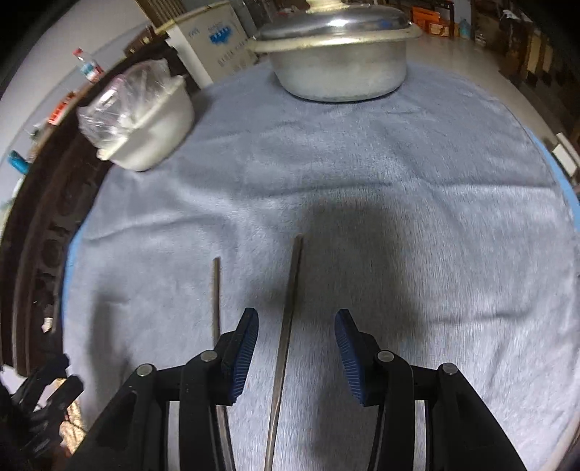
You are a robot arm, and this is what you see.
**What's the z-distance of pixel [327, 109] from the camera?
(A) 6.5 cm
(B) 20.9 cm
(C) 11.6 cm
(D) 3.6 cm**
B

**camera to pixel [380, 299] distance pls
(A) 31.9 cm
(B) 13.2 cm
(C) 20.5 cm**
B

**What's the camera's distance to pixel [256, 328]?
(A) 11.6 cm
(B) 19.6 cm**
A

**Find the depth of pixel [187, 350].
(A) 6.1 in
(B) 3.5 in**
A

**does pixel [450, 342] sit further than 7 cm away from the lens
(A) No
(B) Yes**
B

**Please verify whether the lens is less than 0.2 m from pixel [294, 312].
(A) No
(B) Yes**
B

